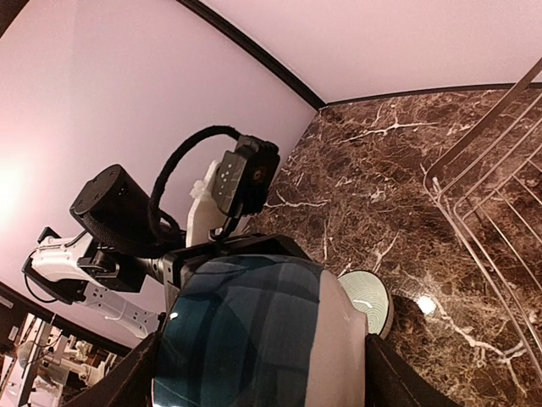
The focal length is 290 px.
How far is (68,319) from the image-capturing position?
2.294 feet

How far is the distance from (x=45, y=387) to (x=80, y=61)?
3436 millimetres

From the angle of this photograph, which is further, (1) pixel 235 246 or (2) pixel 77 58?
(2) pixel 77 58

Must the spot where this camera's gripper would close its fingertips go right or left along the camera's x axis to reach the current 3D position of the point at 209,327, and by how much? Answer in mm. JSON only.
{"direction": "left", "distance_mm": 17}

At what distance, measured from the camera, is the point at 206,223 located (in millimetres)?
215

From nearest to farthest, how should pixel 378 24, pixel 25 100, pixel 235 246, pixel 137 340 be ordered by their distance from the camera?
pixel 235 246 < pixel 378 24 < pixel 25 100 < pixel 137 340

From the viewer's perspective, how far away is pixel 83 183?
0.67m

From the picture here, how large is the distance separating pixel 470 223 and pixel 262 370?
13.85 inches

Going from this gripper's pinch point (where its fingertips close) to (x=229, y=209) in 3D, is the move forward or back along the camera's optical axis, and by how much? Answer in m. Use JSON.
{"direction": "forward", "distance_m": 0.103}

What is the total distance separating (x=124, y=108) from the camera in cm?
68.4

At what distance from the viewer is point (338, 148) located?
25.45 inches

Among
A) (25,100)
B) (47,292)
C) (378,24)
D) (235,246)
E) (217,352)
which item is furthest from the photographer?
(25,100)

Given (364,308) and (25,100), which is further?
(25,100)

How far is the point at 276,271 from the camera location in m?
0.10

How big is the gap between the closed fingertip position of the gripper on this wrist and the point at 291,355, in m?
0.02

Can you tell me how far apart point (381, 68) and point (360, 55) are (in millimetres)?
54

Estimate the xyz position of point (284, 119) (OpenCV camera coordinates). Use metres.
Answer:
(0.065, -0.258, 0.866)

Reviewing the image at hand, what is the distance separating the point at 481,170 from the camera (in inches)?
12.63

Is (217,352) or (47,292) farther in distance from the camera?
(47,292)

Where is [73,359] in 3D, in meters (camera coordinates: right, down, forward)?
(-0.950, 0.779, 1.094)

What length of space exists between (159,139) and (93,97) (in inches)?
8.75

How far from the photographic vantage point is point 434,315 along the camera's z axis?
286 millimetres

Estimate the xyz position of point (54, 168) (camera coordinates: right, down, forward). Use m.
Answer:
(-0.555, -0.095, 0.633)

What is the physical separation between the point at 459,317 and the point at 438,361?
0.06 m

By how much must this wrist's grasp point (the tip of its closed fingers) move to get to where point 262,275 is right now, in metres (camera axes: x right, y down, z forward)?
(-0.001, -0.027, 0.004)

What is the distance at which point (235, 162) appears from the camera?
0.618 ft

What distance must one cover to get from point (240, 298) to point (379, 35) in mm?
565
